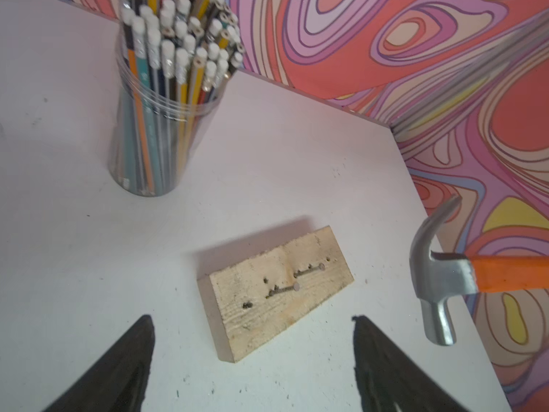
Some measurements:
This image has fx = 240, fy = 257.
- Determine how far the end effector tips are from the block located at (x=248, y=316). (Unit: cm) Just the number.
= 16.3
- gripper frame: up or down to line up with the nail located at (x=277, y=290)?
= down
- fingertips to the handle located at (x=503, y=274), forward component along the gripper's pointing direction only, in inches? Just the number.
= 2.8
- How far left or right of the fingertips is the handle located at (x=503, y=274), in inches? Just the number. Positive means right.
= +7.3
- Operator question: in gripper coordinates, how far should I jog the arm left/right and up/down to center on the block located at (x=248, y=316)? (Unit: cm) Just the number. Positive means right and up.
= -0.2, -12.7
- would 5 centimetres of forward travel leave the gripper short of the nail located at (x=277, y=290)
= Yes.
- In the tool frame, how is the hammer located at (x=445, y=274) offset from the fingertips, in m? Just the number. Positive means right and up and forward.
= +0.152, -0.051, +0.079
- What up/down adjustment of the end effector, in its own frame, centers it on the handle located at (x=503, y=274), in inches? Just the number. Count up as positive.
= -1.7
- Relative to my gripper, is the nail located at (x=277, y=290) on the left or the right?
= right
